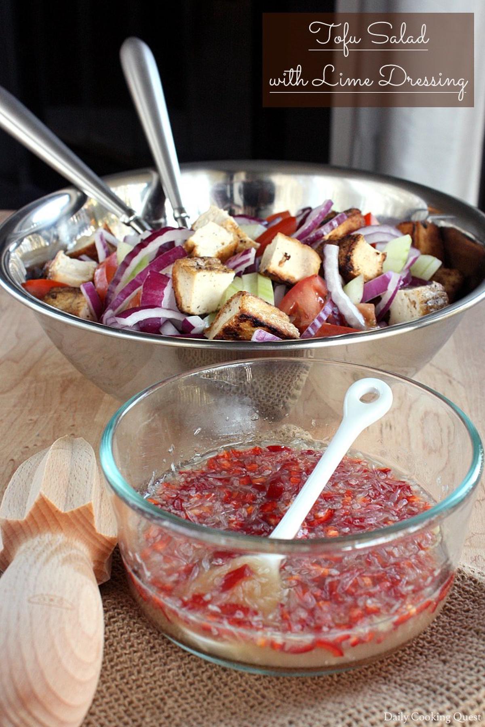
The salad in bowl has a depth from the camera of 57.6 cm.
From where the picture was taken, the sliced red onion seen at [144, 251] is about 58.8 cm away.
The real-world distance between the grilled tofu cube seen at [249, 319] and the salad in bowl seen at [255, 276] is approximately 7.1 cm.
